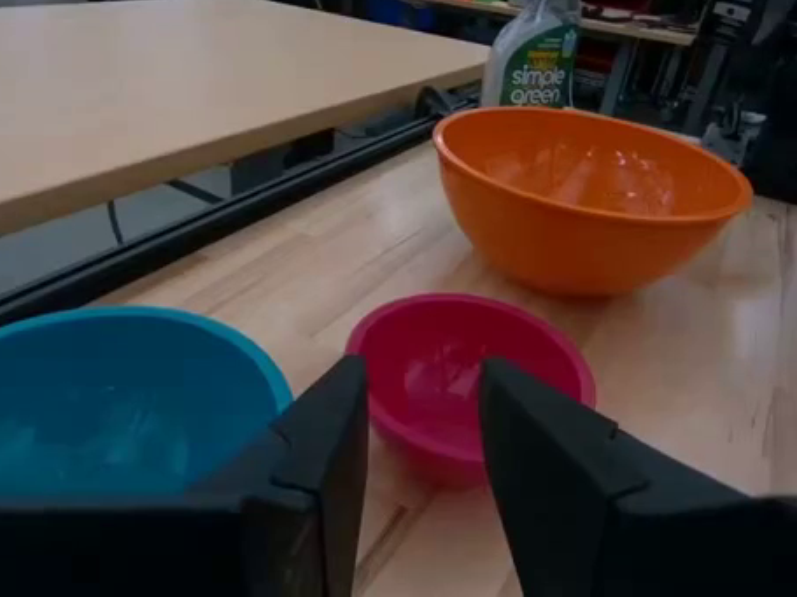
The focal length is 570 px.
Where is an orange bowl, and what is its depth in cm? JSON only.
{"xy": [638, 195], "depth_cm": 46.2}
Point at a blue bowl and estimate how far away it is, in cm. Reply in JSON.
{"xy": [97, 401], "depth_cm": 25.4}
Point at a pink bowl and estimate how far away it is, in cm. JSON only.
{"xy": [424, 340], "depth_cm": 31.4}
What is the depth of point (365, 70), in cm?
80.2
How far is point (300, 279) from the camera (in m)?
0.411
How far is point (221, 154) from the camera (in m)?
0.537
